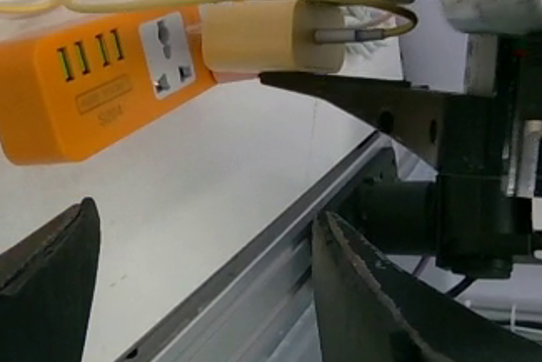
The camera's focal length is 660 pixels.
- If you traced a finger across the picture starting from its left side, would it hit the yellow plug after the orange power strip?
A: yes
B: no
- A
- If a hand at the photo's centre reaches for the orange power strip, does it go right or left?
A: right
B: left
- B
